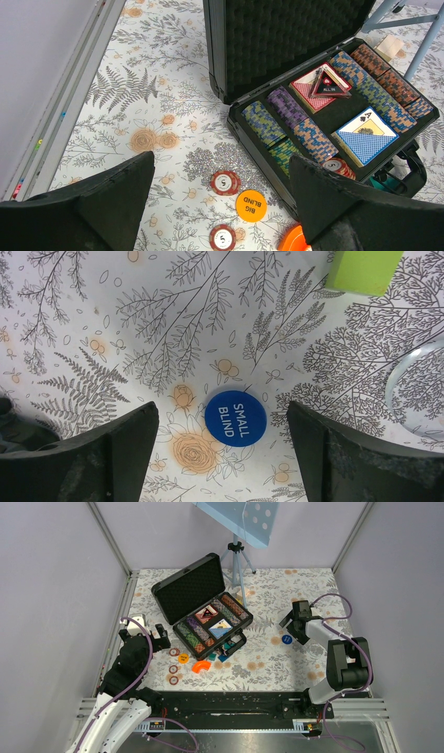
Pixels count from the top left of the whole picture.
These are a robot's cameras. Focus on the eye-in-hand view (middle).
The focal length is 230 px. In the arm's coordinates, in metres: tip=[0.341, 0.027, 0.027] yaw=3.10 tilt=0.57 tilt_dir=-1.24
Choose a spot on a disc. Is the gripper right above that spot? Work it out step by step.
Disc: at (235, 417)
Going straight down, the gripper lands at: (229, 394)
Offset right in the picture ≈ 0.004 m
Offset up in the picture ≈ -0.019 m
Picture right, in the arm's axes = (cos(yaw), sin(yaw)) = (cos(3.10), sin(3.10)) = (-0.999, 0.042)
Picture up, in the arm's axes = (-sin(yaw), cos(yaw)) = (-0.042, -0.999)
Move = offset right · picture right + offset up · picture up = 0.004 · (-0.999, 0.042) + (-0.019) · (-0.042, -0.999) = (-0.003, 0.019) m
New position = tip + move = (0.341, 0.027) + (-0.003, 0.019) = (0.338, 0.046) m
Length of the move = √((-0.003)² + 0.019²) = 0.019 m
Lined up (within 0.02 m)? 0.019 < 0.02, so yes
